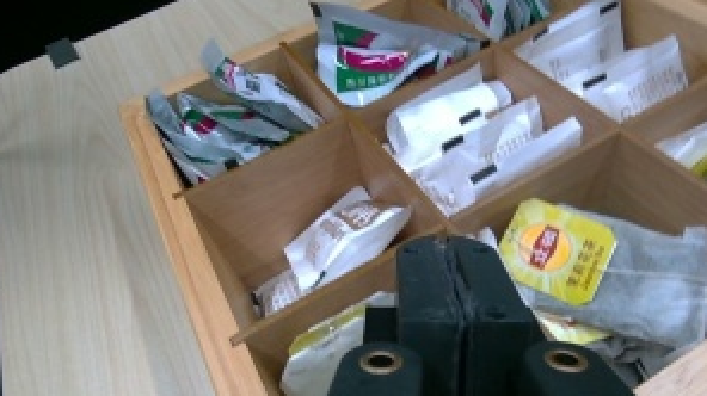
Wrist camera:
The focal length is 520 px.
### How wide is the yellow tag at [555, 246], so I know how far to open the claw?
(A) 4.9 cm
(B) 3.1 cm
B

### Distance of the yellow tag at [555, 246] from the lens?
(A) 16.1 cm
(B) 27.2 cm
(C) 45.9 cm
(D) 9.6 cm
A

